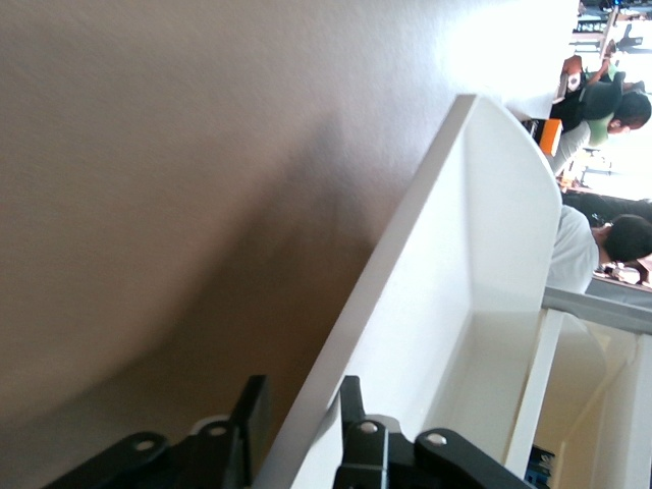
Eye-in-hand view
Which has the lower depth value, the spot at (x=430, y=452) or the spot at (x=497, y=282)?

spot at (x=430, y=452)

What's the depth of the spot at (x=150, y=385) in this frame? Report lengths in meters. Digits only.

0.18

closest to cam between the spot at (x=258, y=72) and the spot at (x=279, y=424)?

spot at (x=258, y=72)

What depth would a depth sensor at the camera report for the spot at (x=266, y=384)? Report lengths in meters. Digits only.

0.16

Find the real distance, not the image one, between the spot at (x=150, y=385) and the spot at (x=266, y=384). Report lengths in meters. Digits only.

0.06

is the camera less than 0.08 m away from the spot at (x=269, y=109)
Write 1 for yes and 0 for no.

0

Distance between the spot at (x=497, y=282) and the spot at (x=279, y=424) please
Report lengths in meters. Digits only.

0.21

